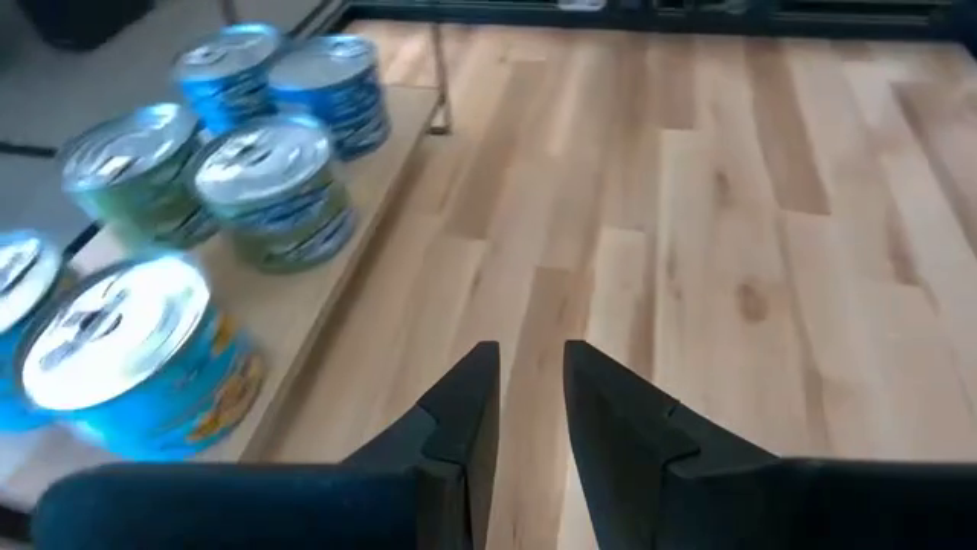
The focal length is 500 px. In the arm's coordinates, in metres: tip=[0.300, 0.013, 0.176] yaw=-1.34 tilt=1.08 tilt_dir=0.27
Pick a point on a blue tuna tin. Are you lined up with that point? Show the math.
Blue tuna tin: at (35, 274)
Spot straight below the gripper: below the image
Offset right in the image ≈ -0.244 m
Offset up in the image ≈ 0.104 m
Image right, in the arm's axes = (cos(yaw), sin(yaw)) = (cos(-1.34), sin(-1.34)) = (0.229, -0.973)
Image up, in the arm's axes = (-sin(yaw), cos(yaw)) = (0.973, 0.229)
Move = offset right × image right + offset up × image up = -0.244 × (0.229, -0.973) + 0.104 × (0.973, 0.229) = (0.045, 0.261) m
Goal = tip + move = (0.300, 0.013) + (0.045, 0.261) = (0.345, 0.274) m
Distance to move = √(0.045² + 0.261²) = 0.265 m
Lined up (within 0.02 m)? 0.265 ≥ 0.02, so no
